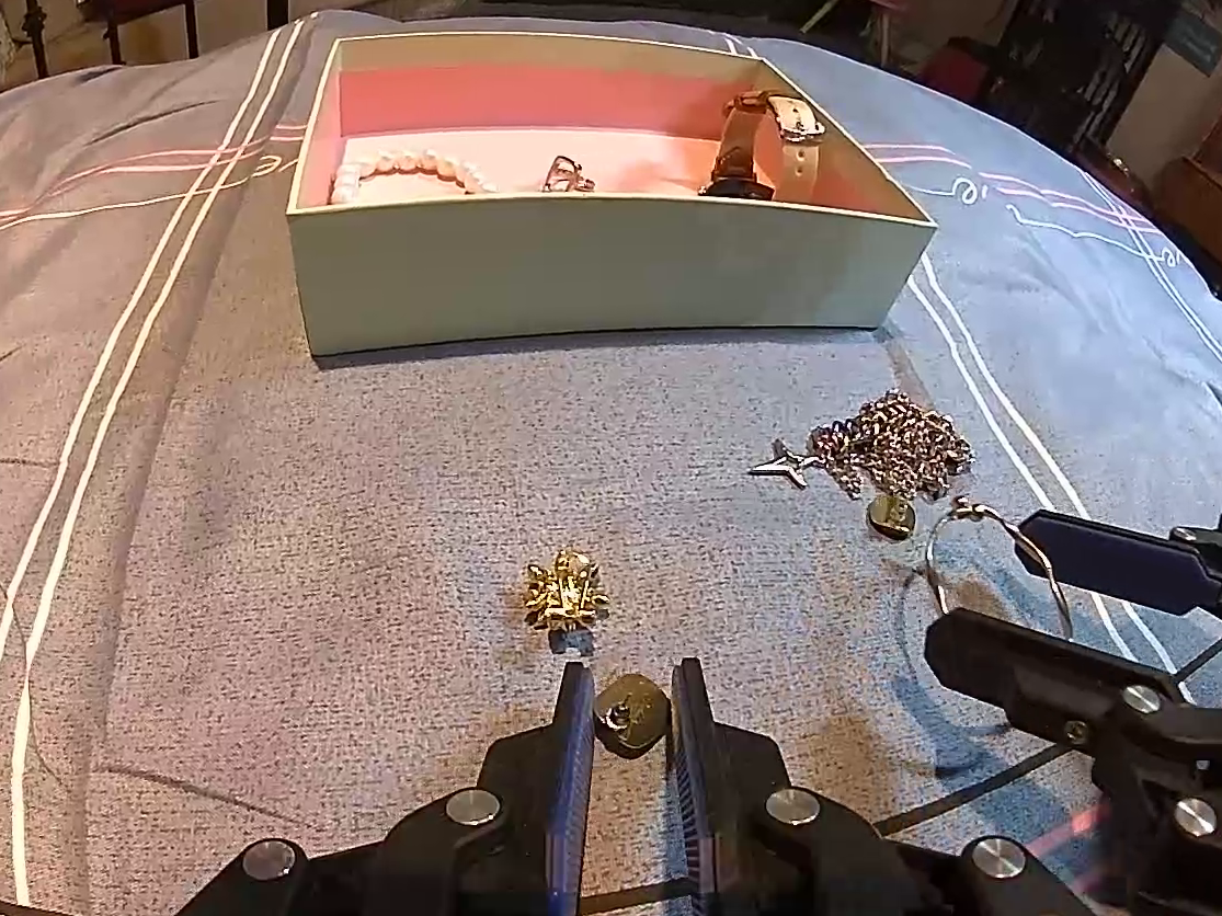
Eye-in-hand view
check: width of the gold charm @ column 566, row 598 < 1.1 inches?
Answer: Yep
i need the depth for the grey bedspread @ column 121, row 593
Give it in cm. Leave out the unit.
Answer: 12.3
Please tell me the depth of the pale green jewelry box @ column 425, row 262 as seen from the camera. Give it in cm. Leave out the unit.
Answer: 15.9
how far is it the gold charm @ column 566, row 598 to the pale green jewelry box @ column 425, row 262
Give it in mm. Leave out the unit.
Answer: 93
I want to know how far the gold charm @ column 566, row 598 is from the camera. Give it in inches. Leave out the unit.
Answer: 5.5
